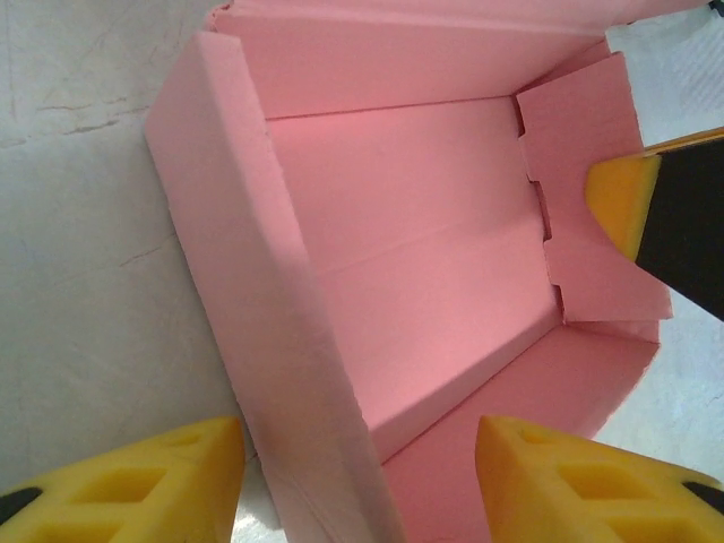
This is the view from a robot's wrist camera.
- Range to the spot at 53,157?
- From the viewpoint of this photo, the spot at 53,157 is 8.4 cm away.
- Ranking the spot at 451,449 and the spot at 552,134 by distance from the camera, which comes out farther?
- Out of the spot at 451,449 and the spot at 552,134, the one further from the camera is the spot at 552,134.
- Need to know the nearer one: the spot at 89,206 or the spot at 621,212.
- Measured from the camera, the closer of the spot at 89,206 and the spot at 621,212 is the spot at 89,206.
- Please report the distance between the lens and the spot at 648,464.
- Measured from the camera, the spot at 648,464 is 6.8 cm away.
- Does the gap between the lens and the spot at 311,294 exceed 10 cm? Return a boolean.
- False
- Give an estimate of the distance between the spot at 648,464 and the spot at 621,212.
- Between the spot at 648,464 and the spot at 621,212, the distance is 10.1 cm.
